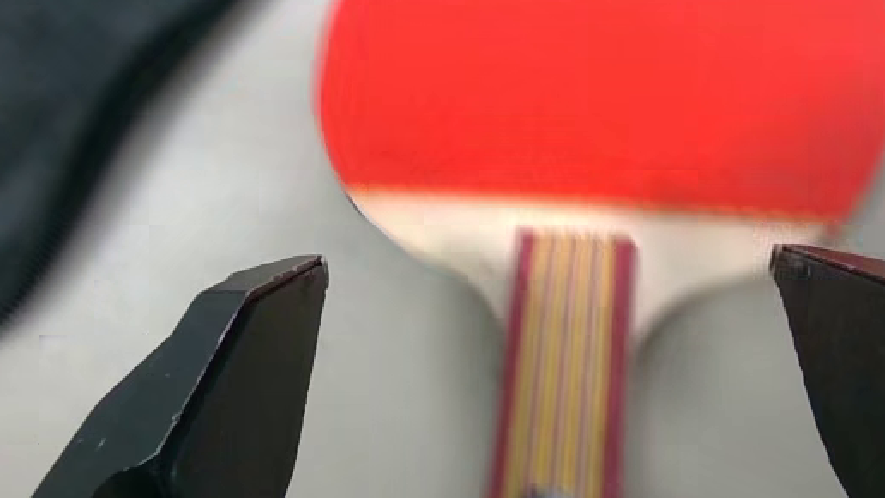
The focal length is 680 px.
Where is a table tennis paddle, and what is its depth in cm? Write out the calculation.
Position in the image: (613, 95)
Opposite edges: (325, 43), (722, 282)
Size in the image = √((722 − 325)² + (282 − 43)²) = 463 px
Actual size ≈ 11.4 cm
Depth = focal length × actual size / size in the image = 680 × 11.4 / 463 = 16.7 cm
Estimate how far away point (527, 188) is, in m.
0.156
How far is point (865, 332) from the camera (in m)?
0.080
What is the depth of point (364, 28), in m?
0.180
